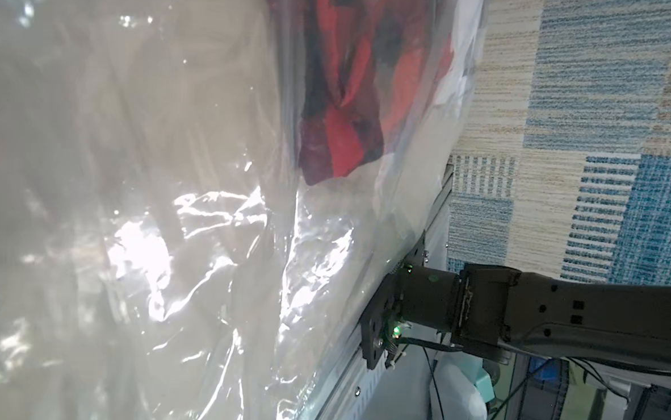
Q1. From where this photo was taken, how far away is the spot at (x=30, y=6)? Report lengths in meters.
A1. 0.096

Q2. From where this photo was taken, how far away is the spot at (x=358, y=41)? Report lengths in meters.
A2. 0.205

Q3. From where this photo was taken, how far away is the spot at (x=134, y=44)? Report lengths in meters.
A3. 0.122

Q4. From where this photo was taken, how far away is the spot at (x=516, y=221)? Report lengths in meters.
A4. 0.662

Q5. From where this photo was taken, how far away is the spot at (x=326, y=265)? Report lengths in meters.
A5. 0.268

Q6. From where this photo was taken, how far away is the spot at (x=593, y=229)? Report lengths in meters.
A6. 0.618

